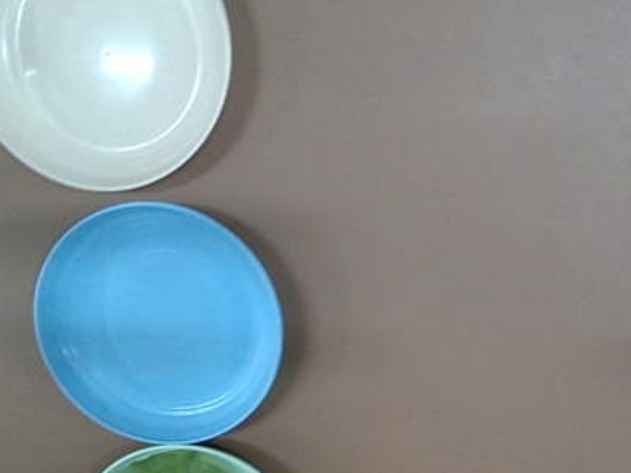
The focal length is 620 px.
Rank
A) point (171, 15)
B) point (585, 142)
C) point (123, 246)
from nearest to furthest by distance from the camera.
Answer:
point (585, 142) → point (171, 15) → point (123, 246)

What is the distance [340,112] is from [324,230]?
0.089m

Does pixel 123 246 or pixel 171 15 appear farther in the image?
pixel 123 246

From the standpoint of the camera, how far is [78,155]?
0.499 m

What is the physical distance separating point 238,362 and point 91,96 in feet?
0.763

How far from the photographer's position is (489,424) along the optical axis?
1.593ft

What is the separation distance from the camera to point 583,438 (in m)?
0.474

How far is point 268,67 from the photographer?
0.475 meters

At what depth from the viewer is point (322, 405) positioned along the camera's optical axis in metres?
0.508

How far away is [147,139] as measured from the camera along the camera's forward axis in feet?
1.613

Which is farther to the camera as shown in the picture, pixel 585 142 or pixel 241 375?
pixel 241 375

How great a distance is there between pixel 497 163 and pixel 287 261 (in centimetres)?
17.9

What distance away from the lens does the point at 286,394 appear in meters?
0.511

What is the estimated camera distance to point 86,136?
0.500m

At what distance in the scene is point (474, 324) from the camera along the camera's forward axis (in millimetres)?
476

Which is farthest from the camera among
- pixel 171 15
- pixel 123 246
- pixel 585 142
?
pixel 123 246

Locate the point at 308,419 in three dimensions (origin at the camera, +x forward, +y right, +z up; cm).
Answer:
(51.2, -0.6, -15.5)

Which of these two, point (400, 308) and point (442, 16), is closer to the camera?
point (442, 16)

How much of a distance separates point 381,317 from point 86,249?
0.782 ft

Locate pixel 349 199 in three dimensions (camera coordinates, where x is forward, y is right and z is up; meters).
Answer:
(0.479, 0.027, 0.027)

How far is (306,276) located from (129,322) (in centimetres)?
15.3

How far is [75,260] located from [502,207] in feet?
1.102

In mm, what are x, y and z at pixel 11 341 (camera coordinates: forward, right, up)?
(547, -258, -91)
